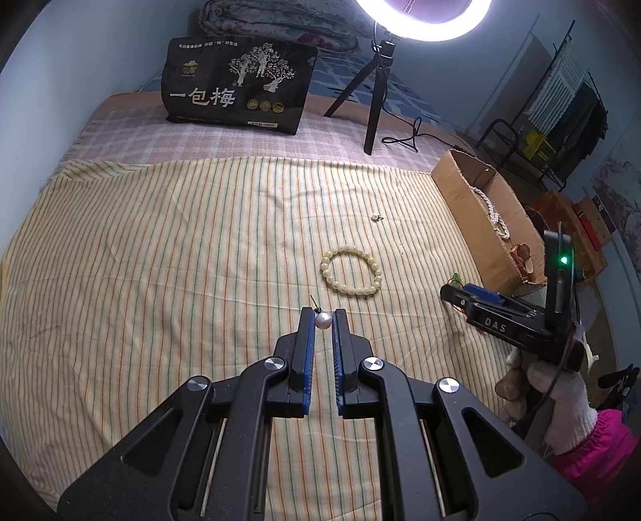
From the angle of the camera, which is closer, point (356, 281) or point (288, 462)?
point (288, 462)

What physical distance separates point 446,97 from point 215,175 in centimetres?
204.4

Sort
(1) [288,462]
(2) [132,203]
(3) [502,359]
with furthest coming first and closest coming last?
(3) [502,359] > (2) [132,203] > (1) [288,462]

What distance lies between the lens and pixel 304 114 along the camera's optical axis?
1.363ft

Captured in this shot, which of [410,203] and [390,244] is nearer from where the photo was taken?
[390,244]

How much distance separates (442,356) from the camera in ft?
0.724

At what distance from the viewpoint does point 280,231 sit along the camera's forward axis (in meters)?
0.251

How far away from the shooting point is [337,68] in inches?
29.96

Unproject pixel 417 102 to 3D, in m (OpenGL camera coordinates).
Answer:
(0.376, 0.589, -0.786)

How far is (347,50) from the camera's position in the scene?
32.91 inches

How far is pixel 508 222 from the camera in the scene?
0.383 meters

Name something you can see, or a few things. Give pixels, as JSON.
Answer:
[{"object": "pearl earring", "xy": [323, 320]}]

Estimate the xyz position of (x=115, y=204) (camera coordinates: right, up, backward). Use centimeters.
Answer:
(-23.4, 5.5, -20.4)

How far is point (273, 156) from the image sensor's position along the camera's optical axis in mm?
305

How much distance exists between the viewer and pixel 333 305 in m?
0.221

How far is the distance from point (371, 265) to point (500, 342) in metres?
0.212

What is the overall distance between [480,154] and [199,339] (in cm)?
216.6

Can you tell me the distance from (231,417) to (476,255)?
360 mm
